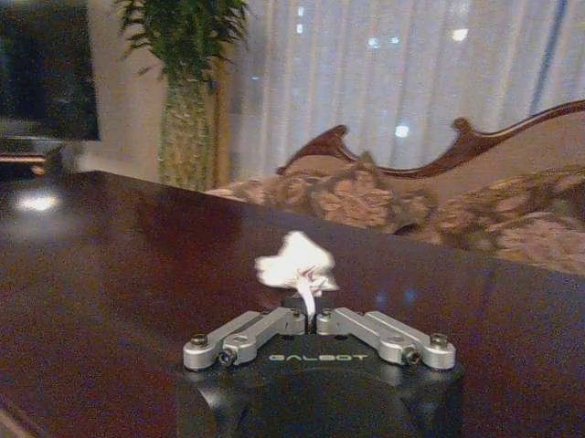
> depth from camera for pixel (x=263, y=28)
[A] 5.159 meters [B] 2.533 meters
[B] 2.533 meters
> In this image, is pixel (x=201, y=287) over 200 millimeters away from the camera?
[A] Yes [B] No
[A] Yes
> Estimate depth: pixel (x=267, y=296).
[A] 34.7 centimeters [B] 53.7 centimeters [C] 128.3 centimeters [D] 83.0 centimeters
[A] 34.7 centimeters
